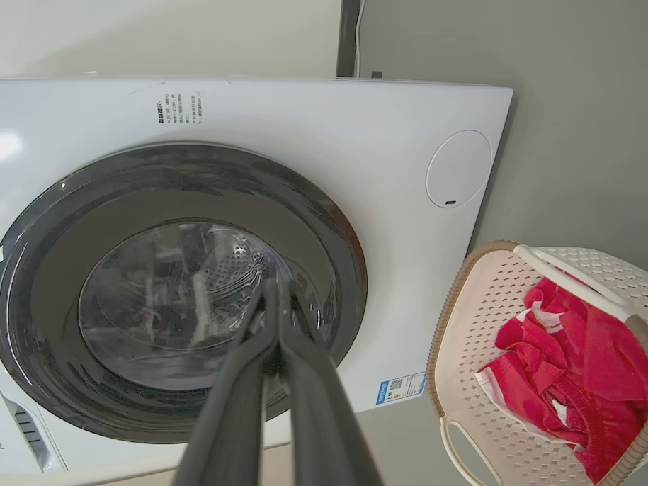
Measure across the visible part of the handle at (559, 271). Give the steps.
True span ~ 10.6 cm
Endpoints: (518, 245), (629, 316)
Span in pixels = sqrt((629 - 518)**2 + (316 - 245)**2) = 132 px
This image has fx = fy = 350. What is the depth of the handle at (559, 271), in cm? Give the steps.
Distance = focal length * true span / span in pixels = 350 * 10.6 / 132 = 28.1 cm
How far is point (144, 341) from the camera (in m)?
0.527
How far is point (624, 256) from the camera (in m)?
0.374
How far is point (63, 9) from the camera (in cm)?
63.6
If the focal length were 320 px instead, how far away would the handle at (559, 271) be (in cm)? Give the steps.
Distance = focal length * true span / span in pixels = 320 * 10.6 / 132 = 25.7 cm
